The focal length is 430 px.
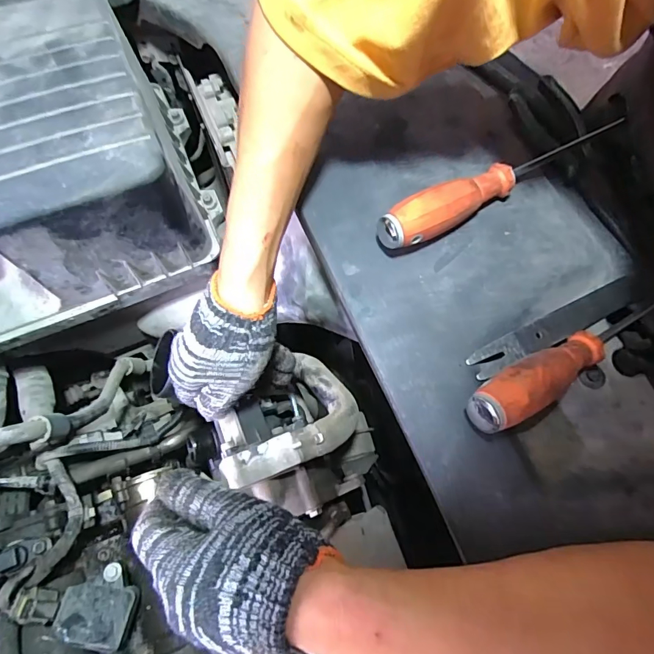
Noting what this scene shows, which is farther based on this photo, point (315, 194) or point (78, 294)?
point (78, 294)

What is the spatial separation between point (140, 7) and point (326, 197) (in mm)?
291

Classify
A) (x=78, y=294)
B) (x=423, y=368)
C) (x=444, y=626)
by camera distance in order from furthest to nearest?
(x=78, y=294)
(x=423, y=368)
(x=444, y=626)

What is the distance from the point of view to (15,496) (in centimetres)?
39.8

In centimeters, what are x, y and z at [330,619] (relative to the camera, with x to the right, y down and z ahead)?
(0.2, 14.4, 21.3)

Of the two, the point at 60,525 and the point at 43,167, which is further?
the point at 60,525

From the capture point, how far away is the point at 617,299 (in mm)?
346

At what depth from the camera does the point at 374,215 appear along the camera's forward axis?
34.7 cm

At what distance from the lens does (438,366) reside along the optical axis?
0.30 meters

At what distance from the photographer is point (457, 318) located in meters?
0.31

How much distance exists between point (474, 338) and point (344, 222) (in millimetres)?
133

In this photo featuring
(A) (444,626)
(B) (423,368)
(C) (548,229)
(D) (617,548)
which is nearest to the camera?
(A) (444,626)

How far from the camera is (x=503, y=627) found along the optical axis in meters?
0.20

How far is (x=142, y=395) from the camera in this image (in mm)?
690

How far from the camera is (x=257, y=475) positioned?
1.104 feet

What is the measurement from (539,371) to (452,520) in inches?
4.14

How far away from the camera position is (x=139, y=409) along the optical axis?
630 millimetres

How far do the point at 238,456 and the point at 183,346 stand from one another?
3.87 inches

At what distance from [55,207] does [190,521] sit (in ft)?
0.76

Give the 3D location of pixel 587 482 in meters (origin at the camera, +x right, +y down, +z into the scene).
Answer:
(0.165, 0.098, 0.272)

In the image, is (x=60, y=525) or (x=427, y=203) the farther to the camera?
(x=60, y=525)

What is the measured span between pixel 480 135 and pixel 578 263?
0.499 feet

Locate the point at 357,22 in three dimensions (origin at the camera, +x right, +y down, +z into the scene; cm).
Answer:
(1.7, -17.1, 24.3)
